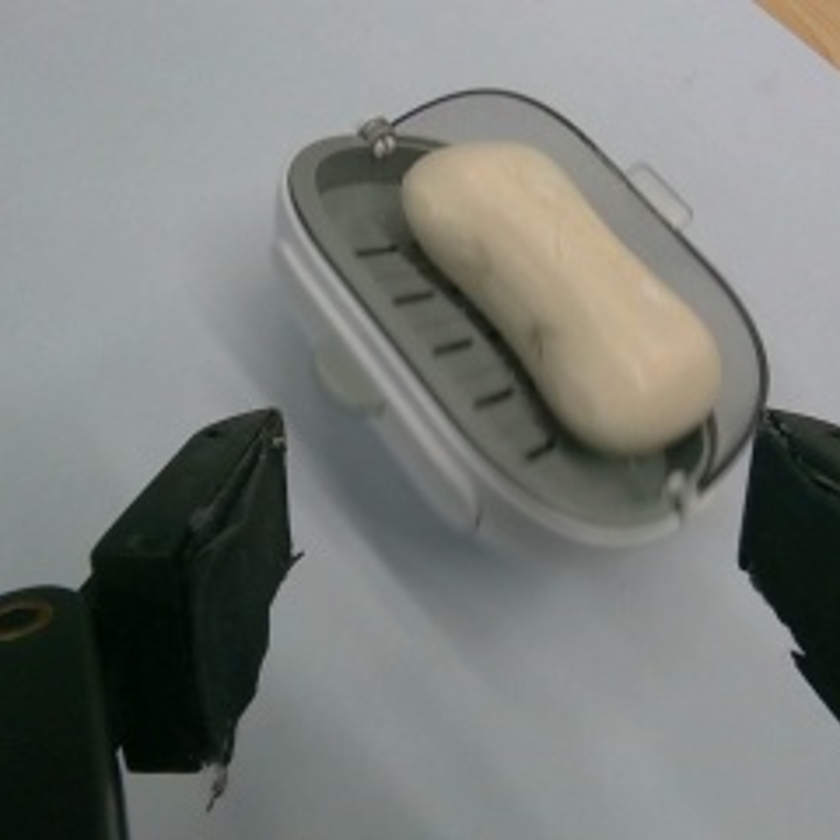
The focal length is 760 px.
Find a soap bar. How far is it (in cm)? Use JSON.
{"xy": [607, 337], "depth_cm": 15.6}
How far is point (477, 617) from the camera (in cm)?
19.9
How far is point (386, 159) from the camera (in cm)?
19.2
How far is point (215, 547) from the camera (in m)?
0.073
